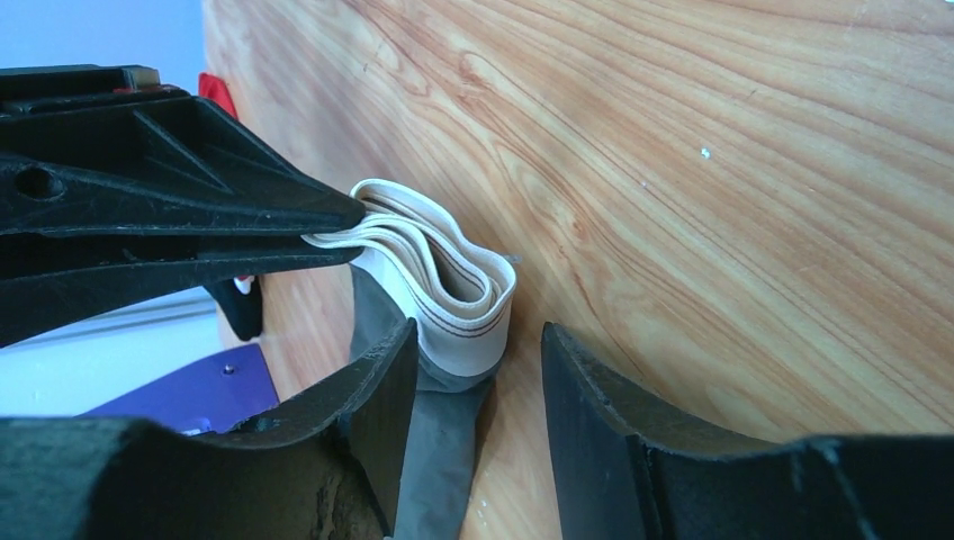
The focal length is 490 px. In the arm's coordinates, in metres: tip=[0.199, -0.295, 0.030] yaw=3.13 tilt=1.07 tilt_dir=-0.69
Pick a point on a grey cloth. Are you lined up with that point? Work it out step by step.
Grey cloth: pixel (448, 398)
Going straight down, the gripper lands at: (481, 331)
Gap right in the picture: about -0.030 m
Gap up in the picture: about -0.040 m
Picture right, in the arm's axes = (cos(yaw), sin(yaw)) = (cos(3.13), sin(3.13)) = (-1.000, 0.012)
Picture up, in the arm's axes = (-sin(yaw), cos(yaw)) = (-0.012, -1.000)
Move = gap right * picture right + gap up * picture up = -0.030 * (-1.000, 0.012) + (-0.040) * (-0.012, -1.000) = (0.030, 0.040) m
Target = tip + move = (0.199, -0.295) + (0.030, 0.040) = (0.229, -0.255) m
Distance to move = sqrt(0.030^2 + 0.040^2) = 0.050 m
Lined up (within 0.02 m)? 0.050 >= 0.02, so no
